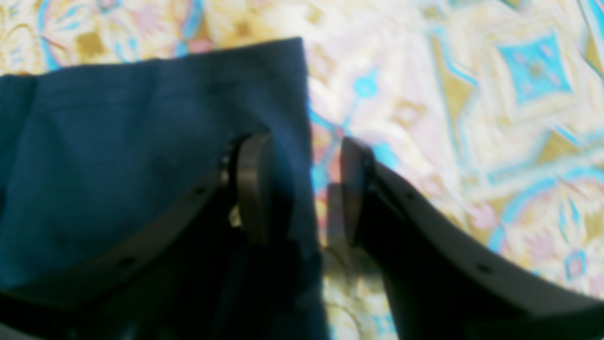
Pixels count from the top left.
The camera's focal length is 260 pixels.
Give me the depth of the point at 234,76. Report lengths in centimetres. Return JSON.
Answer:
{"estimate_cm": 10.9}
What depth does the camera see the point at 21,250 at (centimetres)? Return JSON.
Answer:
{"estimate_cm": 10.9}
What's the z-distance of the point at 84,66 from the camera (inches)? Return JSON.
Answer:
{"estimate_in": 4.6}
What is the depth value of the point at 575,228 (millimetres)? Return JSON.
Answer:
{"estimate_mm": 111}
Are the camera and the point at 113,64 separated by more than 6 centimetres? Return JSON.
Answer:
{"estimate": true}
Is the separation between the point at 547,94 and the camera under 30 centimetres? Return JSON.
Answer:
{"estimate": true}
